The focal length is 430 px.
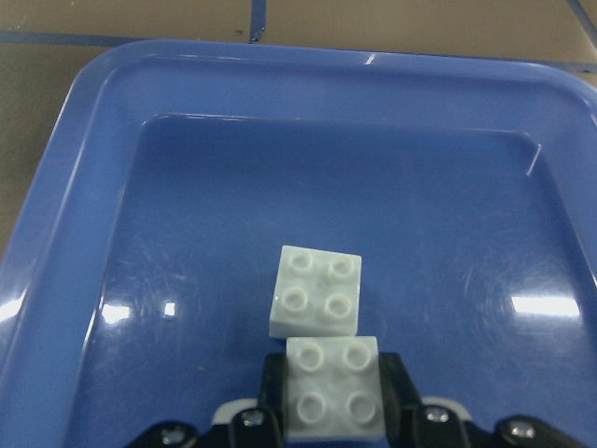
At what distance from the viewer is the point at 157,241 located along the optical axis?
0.626 ft

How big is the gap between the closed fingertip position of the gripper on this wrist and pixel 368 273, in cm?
5.1

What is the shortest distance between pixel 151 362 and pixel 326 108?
0.493ft

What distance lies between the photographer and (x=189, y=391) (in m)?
0.158

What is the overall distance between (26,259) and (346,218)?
130mm

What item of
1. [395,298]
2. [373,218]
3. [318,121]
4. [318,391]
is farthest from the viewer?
[318,121]

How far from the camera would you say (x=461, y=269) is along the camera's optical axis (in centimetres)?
19.4

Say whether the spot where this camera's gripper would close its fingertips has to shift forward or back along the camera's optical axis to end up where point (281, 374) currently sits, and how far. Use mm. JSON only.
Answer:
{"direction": "back", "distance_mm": 23}

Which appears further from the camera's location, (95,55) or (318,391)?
(95,55)

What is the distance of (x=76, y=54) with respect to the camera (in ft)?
0.836

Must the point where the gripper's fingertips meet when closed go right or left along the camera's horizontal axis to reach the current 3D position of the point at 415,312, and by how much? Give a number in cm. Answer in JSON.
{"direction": "right", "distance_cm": 3.6}

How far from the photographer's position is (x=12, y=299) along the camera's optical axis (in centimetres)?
14.4

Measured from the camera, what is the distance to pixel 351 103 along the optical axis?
23.0 centimetres

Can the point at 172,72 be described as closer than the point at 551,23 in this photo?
Yes

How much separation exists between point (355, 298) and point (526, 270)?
0.291 feet

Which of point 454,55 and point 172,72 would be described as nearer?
point 172,72

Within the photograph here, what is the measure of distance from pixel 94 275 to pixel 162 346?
0.042 m

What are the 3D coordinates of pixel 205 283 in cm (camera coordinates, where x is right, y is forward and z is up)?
(-4.2, 18.2, -2.6)

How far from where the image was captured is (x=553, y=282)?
0.638 ft

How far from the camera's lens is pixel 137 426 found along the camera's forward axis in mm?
151

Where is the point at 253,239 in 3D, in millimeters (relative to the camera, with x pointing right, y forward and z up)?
(-23, 195, -8)

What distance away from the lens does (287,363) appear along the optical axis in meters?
0.146

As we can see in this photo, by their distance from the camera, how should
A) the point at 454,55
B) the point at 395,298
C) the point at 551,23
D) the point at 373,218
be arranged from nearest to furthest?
1. the point at 395,298
2. the point at 373,218
3. the point at 454,55
4. the point at 551,23

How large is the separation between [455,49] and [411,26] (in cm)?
3.5

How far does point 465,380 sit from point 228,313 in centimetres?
9.8

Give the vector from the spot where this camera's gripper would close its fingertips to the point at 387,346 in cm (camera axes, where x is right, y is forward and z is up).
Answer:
(2.3, 1.3, 1.0)

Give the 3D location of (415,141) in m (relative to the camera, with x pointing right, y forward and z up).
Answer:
(0.061, 0.235, 0.043)
